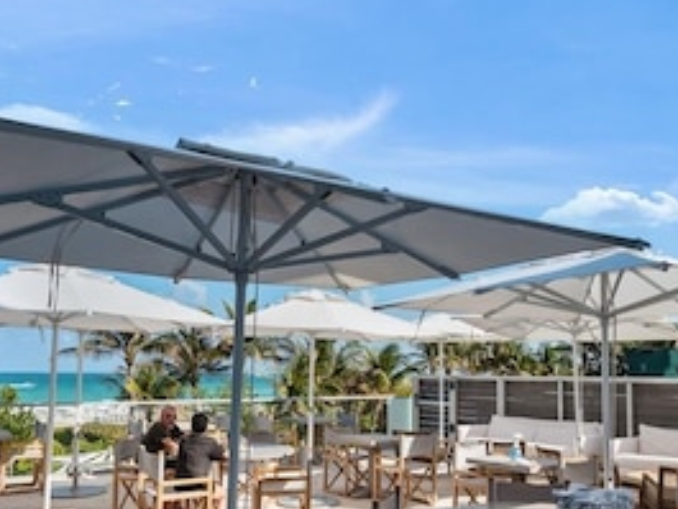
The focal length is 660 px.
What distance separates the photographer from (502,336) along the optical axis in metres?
9.72

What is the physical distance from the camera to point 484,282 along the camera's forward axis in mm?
6165

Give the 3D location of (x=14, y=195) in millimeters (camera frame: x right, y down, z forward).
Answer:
(-1403, -234, 2981)

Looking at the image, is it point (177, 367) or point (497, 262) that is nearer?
point (497, 262)

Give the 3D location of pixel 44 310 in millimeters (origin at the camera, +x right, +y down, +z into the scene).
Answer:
(-2852, 591, 6543)

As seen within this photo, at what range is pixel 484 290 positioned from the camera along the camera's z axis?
6.10 m

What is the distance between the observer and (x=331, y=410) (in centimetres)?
1213

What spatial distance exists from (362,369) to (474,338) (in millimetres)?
7093

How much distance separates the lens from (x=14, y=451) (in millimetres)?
8451

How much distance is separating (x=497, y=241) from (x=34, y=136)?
6.89 feet

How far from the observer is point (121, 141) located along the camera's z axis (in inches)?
91.0

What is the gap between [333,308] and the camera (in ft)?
29.5

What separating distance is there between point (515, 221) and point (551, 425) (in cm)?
820

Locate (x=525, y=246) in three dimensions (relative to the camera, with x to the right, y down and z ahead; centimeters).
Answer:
(94, -2, 327)

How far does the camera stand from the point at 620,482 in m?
6.92

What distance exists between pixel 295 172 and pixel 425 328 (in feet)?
25.5

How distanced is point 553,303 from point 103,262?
12.3 ft

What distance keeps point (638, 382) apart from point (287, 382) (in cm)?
861

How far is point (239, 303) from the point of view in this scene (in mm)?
3358
